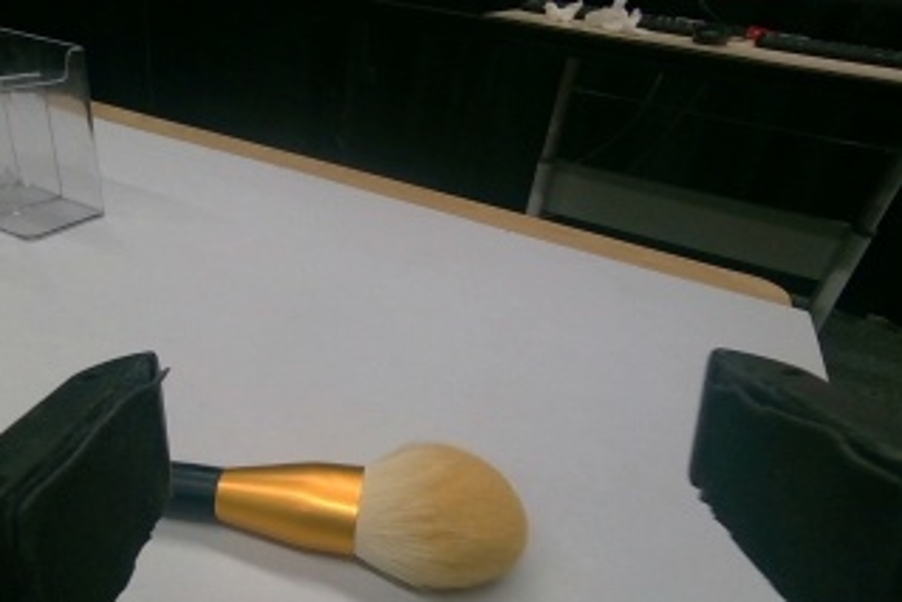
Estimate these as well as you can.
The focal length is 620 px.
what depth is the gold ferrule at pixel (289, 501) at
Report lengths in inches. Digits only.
8

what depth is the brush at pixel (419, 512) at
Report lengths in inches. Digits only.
7

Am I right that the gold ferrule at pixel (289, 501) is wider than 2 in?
no

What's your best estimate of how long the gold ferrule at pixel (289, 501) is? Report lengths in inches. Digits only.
2

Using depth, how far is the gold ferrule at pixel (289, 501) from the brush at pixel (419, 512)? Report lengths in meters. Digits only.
0.04

